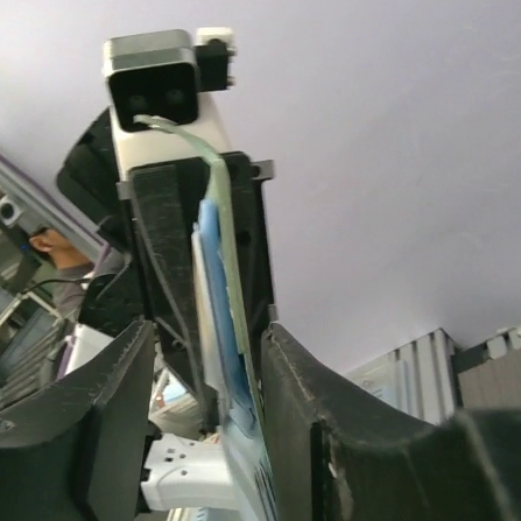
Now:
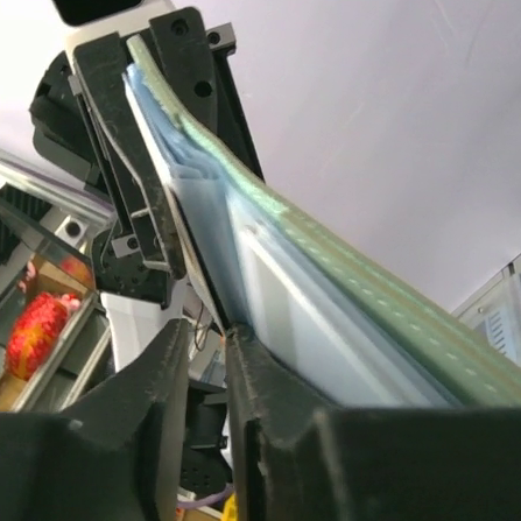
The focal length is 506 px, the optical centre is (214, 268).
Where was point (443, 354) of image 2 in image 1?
moved
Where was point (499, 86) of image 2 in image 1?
[436, 209]
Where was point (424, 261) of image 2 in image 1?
[330, 330]
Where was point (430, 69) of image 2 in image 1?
[389, 177]
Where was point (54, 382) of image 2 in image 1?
out of view
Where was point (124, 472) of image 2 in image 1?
on the gripper
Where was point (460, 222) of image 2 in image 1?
[370, 305]
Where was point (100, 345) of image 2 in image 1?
out of view
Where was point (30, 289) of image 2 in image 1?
out of view
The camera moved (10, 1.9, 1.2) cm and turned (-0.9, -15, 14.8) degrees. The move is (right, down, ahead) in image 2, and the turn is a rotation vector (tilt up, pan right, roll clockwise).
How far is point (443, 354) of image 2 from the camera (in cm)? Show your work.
Same point in image 1: it moved, so can't triangulate
Estimated depth ~ 8.1 cm
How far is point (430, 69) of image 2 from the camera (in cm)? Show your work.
Same point in image 1: (389, 177)
Lens distortion: small
Corrected for the turn = (389, 177) rotated by (0.9, 15, -14.8) degrees = (519, 90)
Parallax in x = 519 - 430 = 89 px
Pixels from centre = 519 - 214 = 305 px
Depth = (focal length * move right - pixels from centre * move ahead) / parallax = (506 * 10 - 305 * 1.2) / 89 = (5060 - 366) / 89 = 4694 / 89 = 52.7 cm
